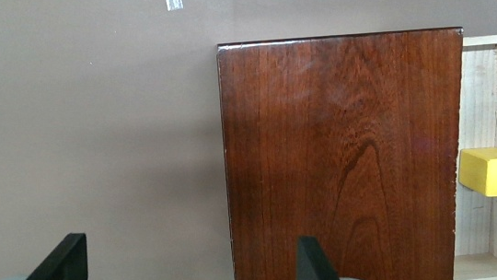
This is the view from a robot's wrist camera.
The distance from the gripper fingertips to the yellow block at (483, 165) is what? Give it in cm.
Answer: 44.8
